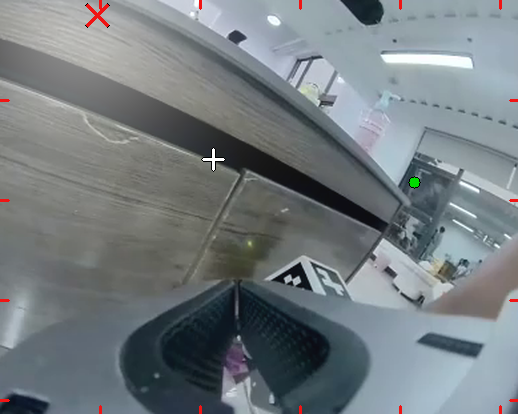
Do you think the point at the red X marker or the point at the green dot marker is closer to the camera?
point at the red X marker
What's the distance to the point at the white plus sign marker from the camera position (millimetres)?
176
